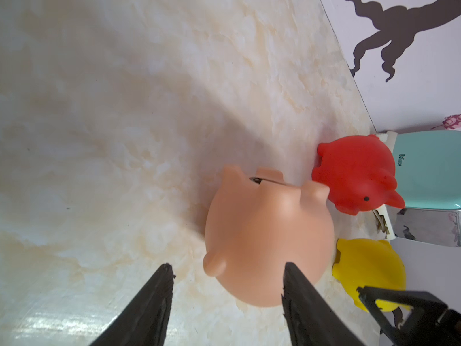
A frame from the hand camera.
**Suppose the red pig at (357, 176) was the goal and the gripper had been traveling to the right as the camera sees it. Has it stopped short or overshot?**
stopped short

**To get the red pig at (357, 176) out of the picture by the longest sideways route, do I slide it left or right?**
left

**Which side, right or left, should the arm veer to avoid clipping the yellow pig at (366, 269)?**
left

